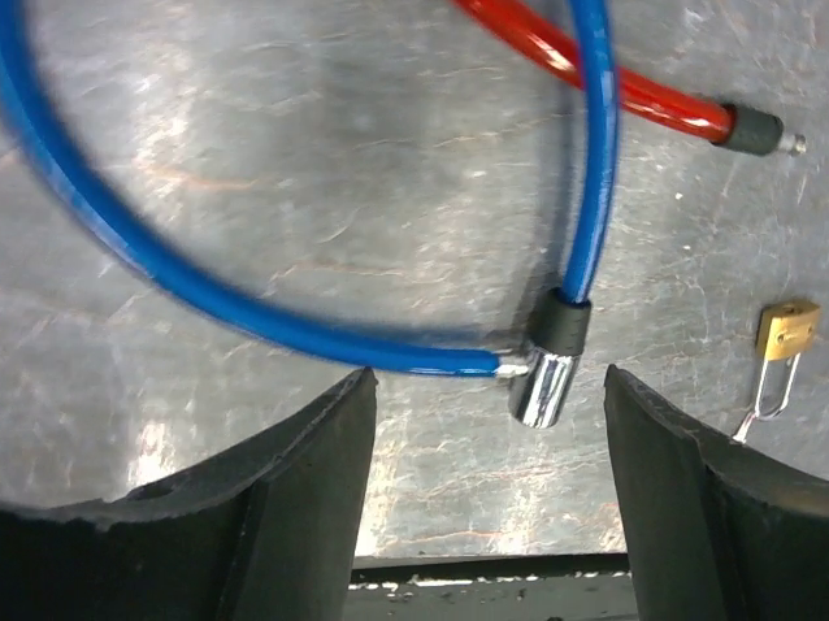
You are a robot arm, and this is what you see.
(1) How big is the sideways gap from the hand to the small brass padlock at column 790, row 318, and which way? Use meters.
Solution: right by 0.148 m
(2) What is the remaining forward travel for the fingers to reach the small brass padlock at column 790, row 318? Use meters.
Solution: approximately 0.094 m
